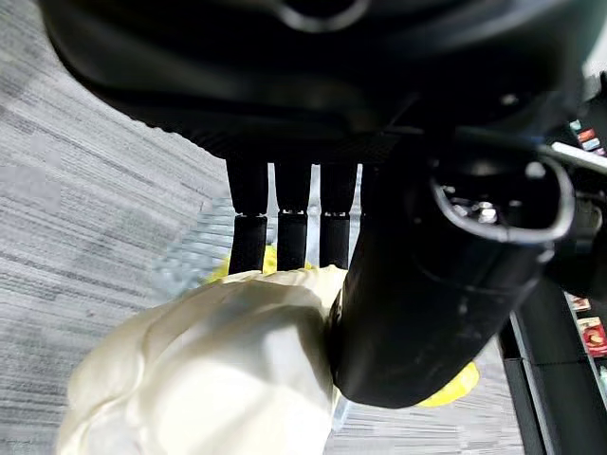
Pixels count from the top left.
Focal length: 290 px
**Question:** Determine whether the point at 528,228 or the point at 392,136 is closer to the camera.
**Answer:** The point at 528,228

**Question:** Depth of the point at 241,127 from the viewer?
**Answer:** 0.063m

**Question:** The point at 185,401 is it farther from camera than the point at 101,302?
**Answer:** Nope

**Question:** Estimate depth: the point at 576,240.
**Answer:** 0.174m

**Question:** How far off is the point at 230,135 from whoever took this picture?
**Answer:** 0.069m

**Question:** Compute the norm of the vector from the point at 230,135 to the point at 576,240.
**Answer:** 0.206m

**Question:** Checking: how far is the point at 392,136 from the point at 101,302?
**Answer:** 0.713m

